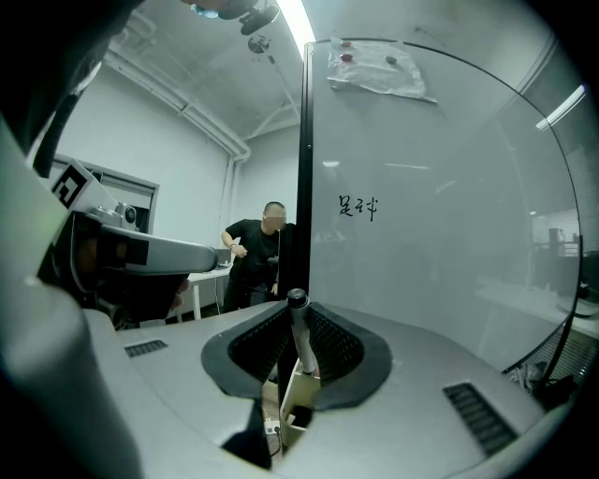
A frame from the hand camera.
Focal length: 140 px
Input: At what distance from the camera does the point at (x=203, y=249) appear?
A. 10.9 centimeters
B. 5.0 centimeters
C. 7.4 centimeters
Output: A
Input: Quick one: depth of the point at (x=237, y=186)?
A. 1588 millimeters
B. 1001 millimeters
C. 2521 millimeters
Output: C
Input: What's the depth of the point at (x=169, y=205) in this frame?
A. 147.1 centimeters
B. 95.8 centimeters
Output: A
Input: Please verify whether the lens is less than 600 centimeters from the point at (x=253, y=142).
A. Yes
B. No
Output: A
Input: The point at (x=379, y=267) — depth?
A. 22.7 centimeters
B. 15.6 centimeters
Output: B
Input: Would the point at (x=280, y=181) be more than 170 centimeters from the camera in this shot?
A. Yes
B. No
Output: A
